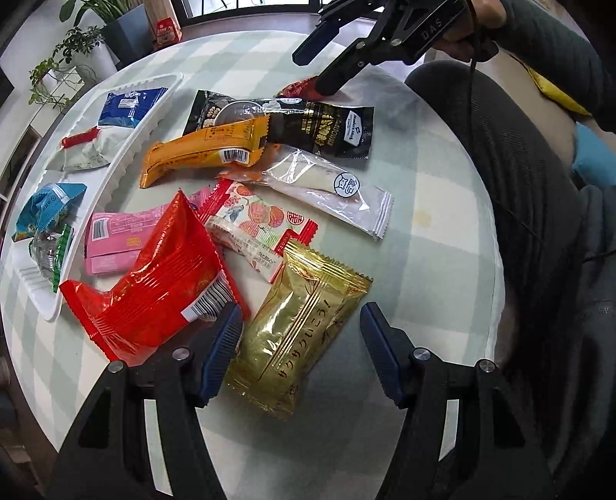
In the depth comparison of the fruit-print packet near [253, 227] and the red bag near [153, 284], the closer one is the red bag.
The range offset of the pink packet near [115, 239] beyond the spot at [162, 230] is three centimetres.
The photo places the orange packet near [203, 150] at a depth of fifteen centimetres.
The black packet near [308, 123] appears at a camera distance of sixteen centimetres.
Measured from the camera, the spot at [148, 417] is twelve centimetres away.
